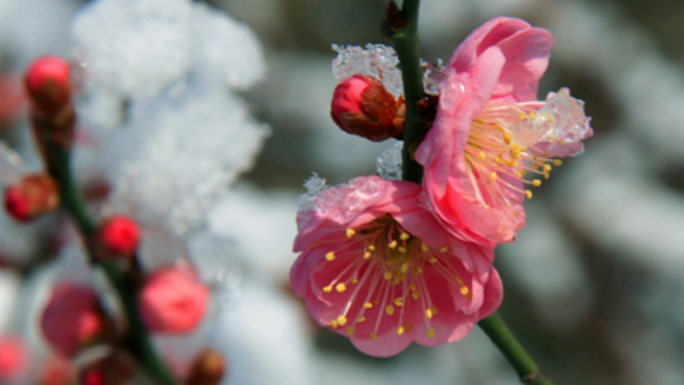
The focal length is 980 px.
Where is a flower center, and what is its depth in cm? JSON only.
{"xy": [387, 279], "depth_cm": 11.7}
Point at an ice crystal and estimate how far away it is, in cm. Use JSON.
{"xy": [370, 65], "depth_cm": 11.1}
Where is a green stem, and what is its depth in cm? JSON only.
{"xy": [110, 269], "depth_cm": 14.3}
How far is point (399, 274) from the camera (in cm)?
11.7
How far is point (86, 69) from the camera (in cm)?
14.0
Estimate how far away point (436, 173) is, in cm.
9.9
